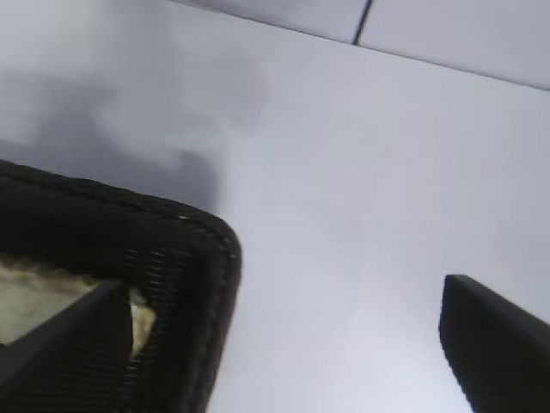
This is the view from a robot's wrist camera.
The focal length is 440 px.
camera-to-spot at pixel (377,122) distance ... 40 centimetres.
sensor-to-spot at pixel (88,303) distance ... 10 centimetres.
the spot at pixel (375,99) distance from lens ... 41 centimetres.
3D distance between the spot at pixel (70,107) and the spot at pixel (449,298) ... 36 centimetres.
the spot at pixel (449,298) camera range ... 12 centimetres.
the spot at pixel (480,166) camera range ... 41 centimetres.
